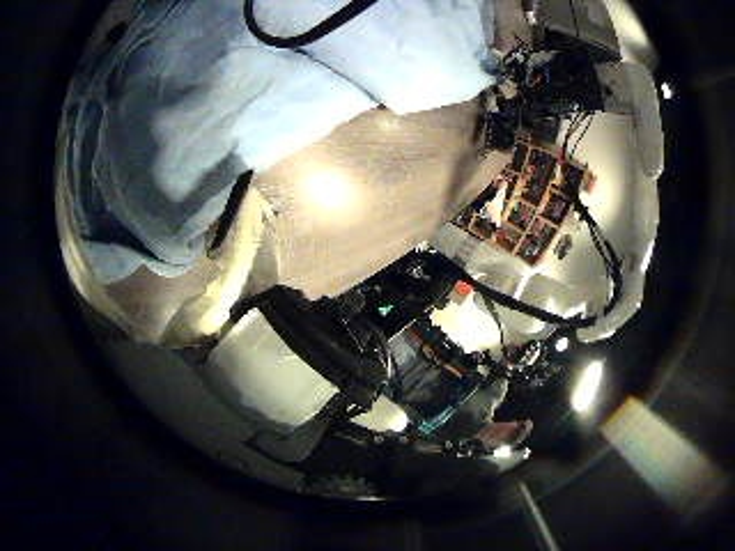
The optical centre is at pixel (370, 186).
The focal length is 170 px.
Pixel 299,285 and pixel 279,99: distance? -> 184mm
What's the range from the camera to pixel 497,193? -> 1464mm
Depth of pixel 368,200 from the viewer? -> 182mm
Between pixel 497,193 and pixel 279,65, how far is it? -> 1905mm
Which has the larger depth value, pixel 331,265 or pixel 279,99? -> pixel 331,265
